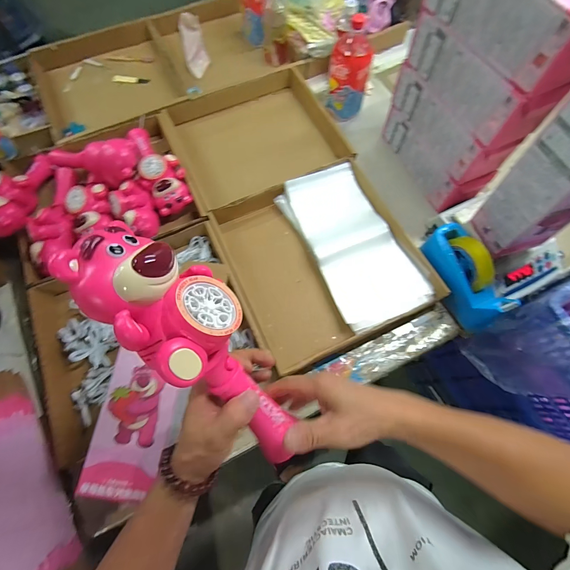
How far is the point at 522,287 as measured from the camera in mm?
617

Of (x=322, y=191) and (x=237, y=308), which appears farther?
(x=322, y=191)

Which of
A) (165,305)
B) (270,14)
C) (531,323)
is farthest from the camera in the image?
(270,14)

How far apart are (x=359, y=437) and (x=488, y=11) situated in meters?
0.613

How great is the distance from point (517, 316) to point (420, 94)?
0.507 m

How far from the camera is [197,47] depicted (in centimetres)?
90.2

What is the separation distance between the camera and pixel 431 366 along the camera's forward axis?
1.039 metres

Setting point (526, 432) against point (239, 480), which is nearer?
point (526, 432)

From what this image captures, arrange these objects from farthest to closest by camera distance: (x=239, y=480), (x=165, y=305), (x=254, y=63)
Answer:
(x=239, y=480) > (x=254, y=63) > (x=165, y=305)

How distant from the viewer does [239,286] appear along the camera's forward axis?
599 mm

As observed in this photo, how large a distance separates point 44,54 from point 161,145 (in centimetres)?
45.1

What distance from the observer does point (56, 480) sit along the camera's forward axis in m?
0.500

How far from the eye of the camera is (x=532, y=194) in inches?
18.38

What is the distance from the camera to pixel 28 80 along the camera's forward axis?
2.720 ft

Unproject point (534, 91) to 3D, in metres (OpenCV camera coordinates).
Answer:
(0.361, -0.281, 0.435)

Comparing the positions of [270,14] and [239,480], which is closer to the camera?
[270,14]

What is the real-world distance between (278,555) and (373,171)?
30.68 inches

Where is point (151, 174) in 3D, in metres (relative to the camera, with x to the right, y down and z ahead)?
(-0.296, -0.245, 0.663)

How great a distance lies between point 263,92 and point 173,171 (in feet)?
1.203

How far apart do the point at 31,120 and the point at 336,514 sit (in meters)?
1.101

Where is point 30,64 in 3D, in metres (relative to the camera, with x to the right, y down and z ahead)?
(-0.703, -0.607, 0.826)

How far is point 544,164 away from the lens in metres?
0.437

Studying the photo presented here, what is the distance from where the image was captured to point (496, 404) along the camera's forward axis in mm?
841
